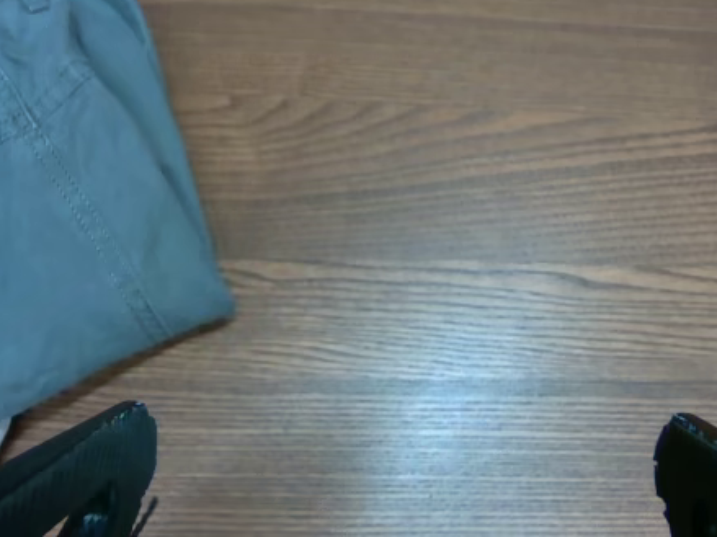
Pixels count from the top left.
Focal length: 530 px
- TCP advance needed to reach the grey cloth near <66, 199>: 166 mm.
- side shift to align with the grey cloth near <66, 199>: Left 165 mm.
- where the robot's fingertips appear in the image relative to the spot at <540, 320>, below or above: Below.
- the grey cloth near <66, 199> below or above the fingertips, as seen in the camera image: Above.
